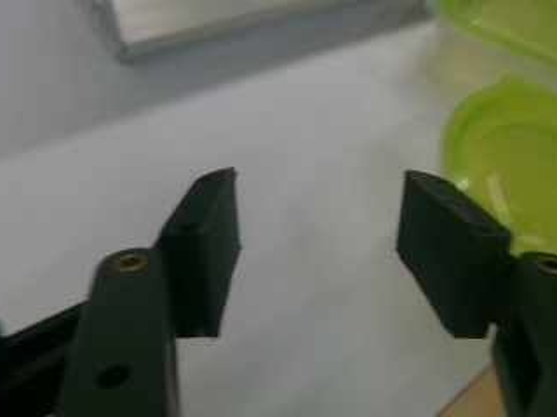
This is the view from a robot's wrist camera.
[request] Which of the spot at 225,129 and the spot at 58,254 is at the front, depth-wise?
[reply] spot at 58,254
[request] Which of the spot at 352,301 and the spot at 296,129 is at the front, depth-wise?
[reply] spot at 352,301
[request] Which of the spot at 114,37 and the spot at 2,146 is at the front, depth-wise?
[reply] spot at 2,146
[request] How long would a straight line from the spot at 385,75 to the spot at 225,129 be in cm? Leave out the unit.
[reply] 12.5
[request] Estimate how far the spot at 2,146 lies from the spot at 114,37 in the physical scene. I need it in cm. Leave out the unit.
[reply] 9.5
